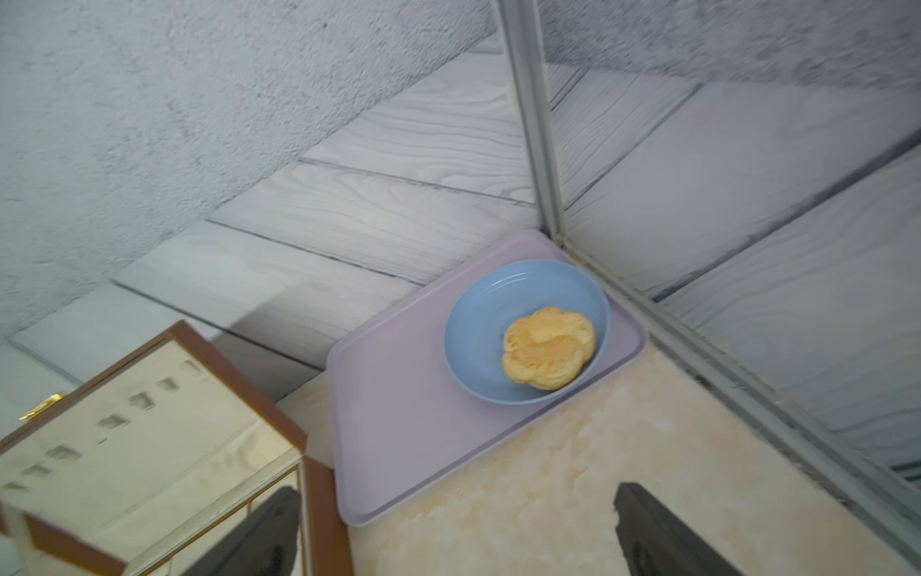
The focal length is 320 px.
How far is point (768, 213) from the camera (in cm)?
25.2
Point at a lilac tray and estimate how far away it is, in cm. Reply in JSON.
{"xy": [399, 414], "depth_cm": 39.4}
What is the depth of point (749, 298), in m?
0.296
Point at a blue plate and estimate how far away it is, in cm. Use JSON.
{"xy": [478, 319], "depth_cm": 42.7}
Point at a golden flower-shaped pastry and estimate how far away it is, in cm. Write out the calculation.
Location: (548, 346)
Edges: (505, 335), (588, 359)
Apparent size = √((588 - 505)² + (359 - 335)²) = 86 px
True size ≈ 8.7 cm
Depth = focal length × true size / apparent size = 320 × 8.7 / 86 = 32.4 cm
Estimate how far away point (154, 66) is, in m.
0.287
